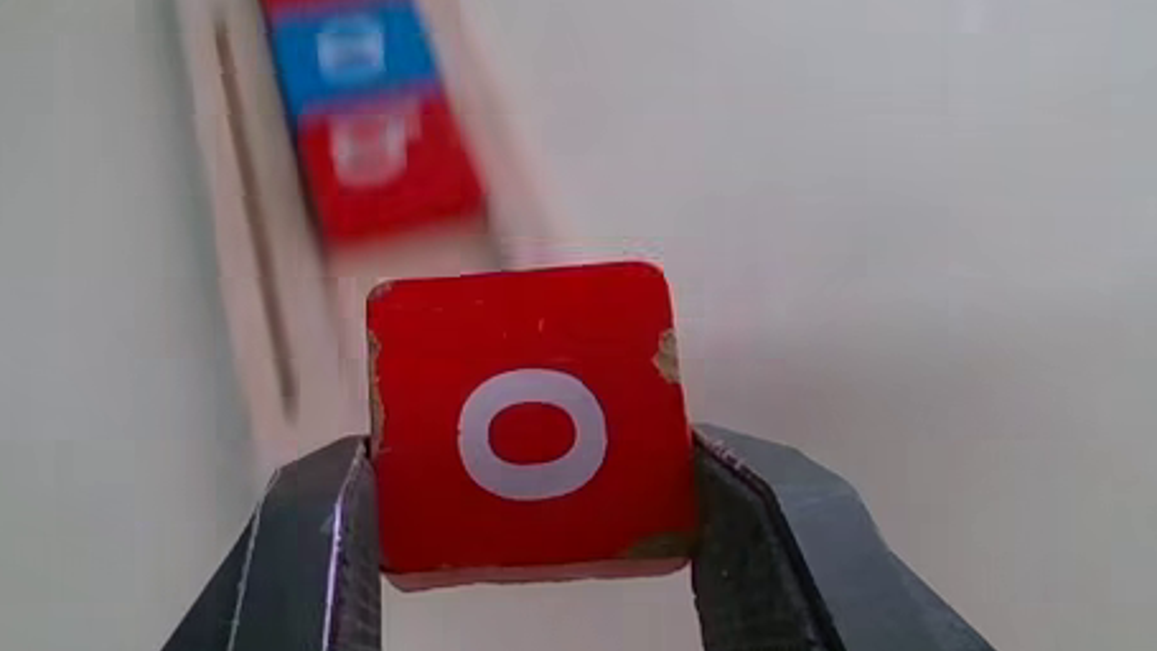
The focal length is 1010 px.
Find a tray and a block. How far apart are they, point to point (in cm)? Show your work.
Tray: at (255, 120), depth: about 20.6 cm
Block: at (527, 420), depth: about 9.9 cm
Offset in the image plane: about 7.6 cm
Depth offset = 20.6 - 9.9 = 10.7 cm
Straight-line distance = sqrt(offset in the image plane^2 + depth offset^2) = sqrt(7.6^2 + 10.7^2) = 13.1 cm
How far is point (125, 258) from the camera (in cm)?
19.6
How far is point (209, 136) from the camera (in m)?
0.207
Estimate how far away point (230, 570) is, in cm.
7.3
